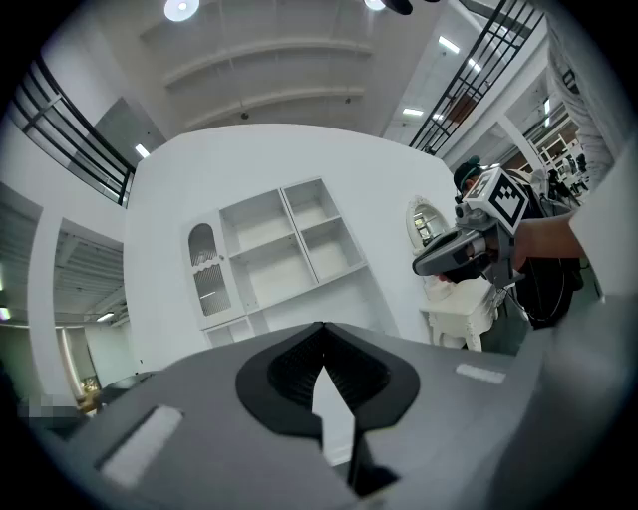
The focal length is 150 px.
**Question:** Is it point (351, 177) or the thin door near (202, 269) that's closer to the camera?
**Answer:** That's the thin door near (202, 269).

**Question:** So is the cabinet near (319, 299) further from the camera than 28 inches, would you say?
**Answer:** Yep

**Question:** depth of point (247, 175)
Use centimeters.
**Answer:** Close to 113.7 centimeters.

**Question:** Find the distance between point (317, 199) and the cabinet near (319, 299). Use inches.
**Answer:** 29.3 inches or so.

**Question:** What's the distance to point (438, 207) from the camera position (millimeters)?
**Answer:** It's roughly 1281 millimeters from the lens.

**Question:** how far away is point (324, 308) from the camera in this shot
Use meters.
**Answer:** About 0.953 meters.

